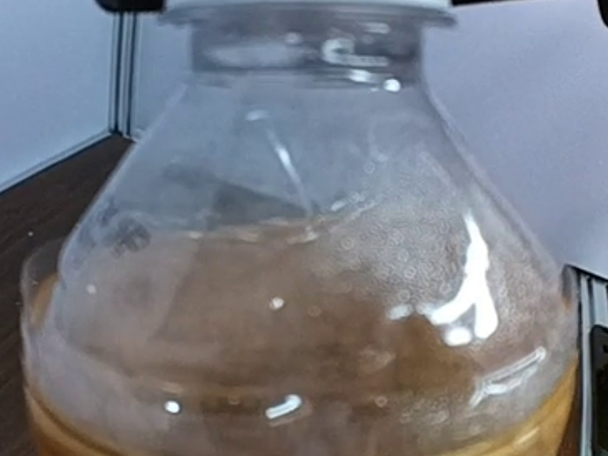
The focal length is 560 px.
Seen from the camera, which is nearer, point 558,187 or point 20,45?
point 20,45

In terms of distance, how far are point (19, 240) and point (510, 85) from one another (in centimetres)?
59.7

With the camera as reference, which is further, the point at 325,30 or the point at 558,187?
the point at 558,187

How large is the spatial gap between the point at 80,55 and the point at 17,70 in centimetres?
12.1

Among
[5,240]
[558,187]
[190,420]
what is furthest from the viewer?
[558,187]

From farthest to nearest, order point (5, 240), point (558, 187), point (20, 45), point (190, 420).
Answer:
point (558, 187) > point (20, 45) > point (5, 240) > point (190, 420)

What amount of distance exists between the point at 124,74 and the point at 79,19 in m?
0.13

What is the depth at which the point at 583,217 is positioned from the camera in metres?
0.68

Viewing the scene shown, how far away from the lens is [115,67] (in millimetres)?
804

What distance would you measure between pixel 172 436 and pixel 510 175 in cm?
69.8

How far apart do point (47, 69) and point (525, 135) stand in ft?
2.05

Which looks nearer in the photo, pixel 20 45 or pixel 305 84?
pixel 305 84

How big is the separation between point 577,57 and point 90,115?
68.1 cm

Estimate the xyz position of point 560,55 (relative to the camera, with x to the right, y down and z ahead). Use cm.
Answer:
(30.4, -19.9, 59.3)

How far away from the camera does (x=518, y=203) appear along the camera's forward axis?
69.4cm

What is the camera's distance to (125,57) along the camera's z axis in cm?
79.9

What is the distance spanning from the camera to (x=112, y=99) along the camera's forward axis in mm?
831

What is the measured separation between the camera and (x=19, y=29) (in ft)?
1.96

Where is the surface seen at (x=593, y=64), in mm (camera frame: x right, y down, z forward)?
(344, -189, 583)

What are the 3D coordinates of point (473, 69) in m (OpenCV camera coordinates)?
(0.205, -0.189, 0.635)

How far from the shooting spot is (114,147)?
790 millimetres

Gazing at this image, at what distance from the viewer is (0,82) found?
1.977 ft

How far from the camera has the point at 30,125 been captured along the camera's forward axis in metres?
0.68
